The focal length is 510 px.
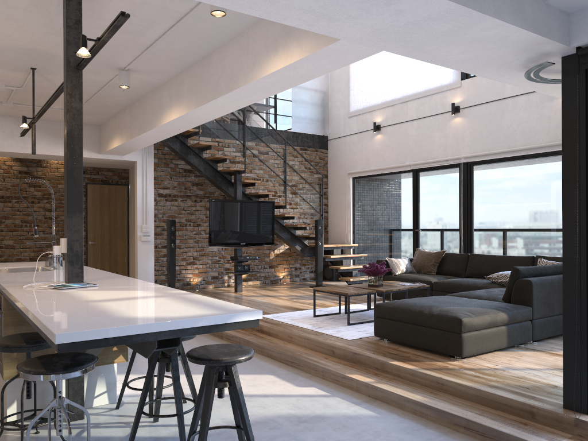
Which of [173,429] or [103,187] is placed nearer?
[173,429]

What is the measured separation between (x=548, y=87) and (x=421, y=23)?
1655mm

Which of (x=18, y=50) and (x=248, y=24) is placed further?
(x=18, y=50)

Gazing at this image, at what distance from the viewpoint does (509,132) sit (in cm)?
714

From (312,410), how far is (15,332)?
2037 mm

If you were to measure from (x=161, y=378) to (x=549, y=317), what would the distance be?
3.56m

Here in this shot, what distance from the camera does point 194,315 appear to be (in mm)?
2077

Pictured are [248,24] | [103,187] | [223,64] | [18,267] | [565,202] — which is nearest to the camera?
[565,202]

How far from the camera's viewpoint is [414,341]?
4.39 meters

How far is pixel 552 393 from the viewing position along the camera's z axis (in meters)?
3.25

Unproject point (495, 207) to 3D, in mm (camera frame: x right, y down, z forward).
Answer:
(2940, -311, 7416)

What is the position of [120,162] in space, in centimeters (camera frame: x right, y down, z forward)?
(-285, -109, 839)

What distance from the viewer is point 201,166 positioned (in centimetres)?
839

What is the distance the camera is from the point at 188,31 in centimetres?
415

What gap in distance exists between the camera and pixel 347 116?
393 inches

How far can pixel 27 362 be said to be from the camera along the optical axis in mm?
2394

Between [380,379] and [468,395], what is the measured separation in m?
0.70

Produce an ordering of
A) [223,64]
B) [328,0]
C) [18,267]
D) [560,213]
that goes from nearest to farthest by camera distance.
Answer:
[328,0]
[223,64]
[18,267]
[560,213]

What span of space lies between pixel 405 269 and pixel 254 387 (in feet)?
13.1

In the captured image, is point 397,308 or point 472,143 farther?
point 472,143

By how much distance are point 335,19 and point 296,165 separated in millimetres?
6436

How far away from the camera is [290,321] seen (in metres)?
5.75

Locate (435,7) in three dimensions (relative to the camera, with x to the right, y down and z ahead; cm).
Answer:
(64, -99, 229)
